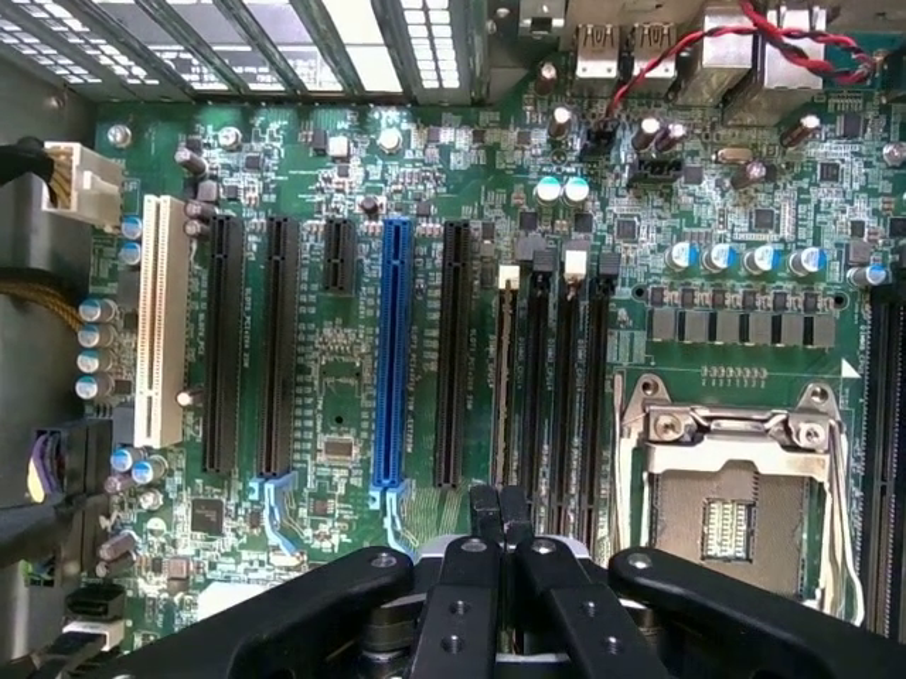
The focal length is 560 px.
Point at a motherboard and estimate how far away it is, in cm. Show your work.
Location: (385, 310)
Endpoints: (85, 373), (868, 342)
Span in the image = √((868 - 85)² + (373 - 342)²) = 784 px
True span ≈ 27.1 cm
Distance = focal length × true span / span in the image = 560 × 27.1 / 784 = 19.4 cm
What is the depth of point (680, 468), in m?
0.18
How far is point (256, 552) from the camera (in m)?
0.20
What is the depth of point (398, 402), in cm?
18.5
